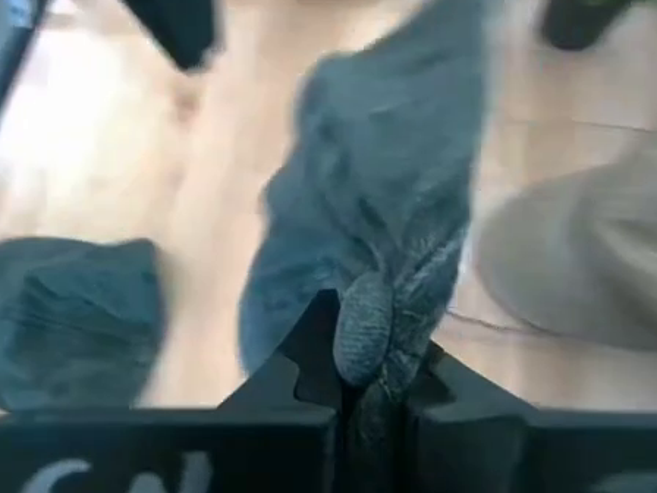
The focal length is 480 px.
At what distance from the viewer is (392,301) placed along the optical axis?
8.2cm

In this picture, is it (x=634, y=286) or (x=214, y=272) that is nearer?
(x=634, y=286)

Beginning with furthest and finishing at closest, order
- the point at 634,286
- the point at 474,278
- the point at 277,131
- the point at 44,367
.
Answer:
the point at 277,131
the point at 474,278
the point at 44,367
the point at 634,286

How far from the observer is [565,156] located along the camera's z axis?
470mm

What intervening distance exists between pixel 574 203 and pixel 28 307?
44.7cm

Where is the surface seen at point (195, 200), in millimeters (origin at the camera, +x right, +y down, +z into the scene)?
(-134, -47, 472)

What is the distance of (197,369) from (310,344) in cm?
36.7

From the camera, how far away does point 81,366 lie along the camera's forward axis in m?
0.383

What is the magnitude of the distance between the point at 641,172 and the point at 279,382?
0.334 metres

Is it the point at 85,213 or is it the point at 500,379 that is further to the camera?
the point at 85,213

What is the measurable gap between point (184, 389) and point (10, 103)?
0.400 metres

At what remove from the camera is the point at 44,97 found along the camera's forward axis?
0.527 meters

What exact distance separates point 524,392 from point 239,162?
33.5 centimetres

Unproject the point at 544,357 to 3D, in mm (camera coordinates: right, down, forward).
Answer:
(178, 91, 407)

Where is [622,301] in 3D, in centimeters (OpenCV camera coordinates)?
(19.7, 3.7, 33.4)

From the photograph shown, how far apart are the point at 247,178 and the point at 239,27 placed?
201 millimetres

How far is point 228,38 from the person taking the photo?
54.4cm

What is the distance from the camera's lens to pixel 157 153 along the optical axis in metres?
0.494

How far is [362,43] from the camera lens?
1.736 ft

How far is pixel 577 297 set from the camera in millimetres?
367

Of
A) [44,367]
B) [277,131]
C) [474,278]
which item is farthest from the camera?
[277,131]

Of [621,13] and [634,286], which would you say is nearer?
[634,286]

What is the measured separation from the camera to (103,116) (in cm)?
51.4
